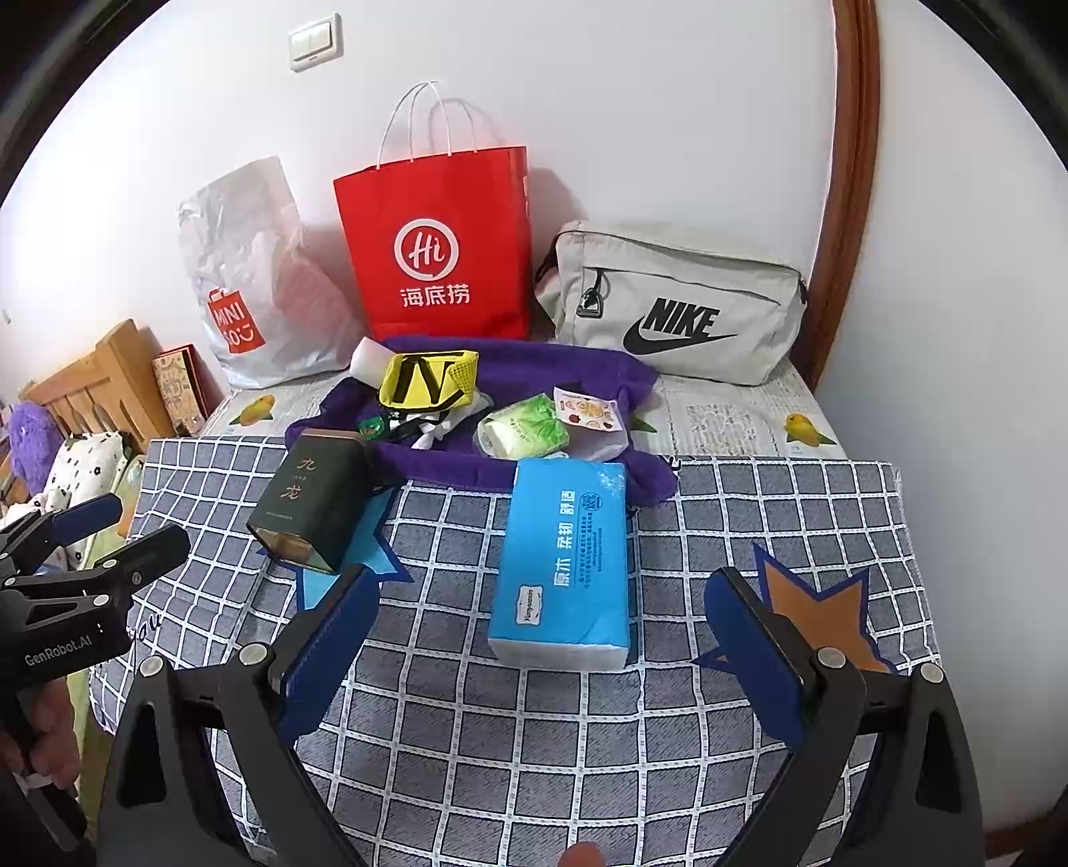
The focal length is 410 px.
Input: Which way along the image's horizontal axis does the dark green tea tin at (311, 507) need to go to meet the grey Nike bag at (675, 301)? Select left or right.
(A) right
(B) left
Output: A
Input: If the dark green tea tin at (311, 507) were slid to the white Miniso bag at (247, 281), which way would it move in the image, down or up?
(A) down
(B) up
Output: B
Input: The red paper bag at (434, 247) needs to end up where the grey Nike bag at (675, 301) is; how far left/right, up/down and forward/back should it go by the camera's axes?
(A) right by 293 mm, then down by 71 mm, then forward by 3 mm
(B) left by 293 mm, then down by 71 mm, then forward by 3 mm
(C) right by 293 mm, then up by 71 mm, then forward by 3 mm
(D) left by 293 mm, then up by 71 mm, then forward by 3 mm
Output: A
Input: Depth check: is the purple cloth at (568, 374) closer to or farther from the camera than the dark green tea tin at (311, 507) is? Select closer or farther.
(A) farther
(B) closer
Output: A
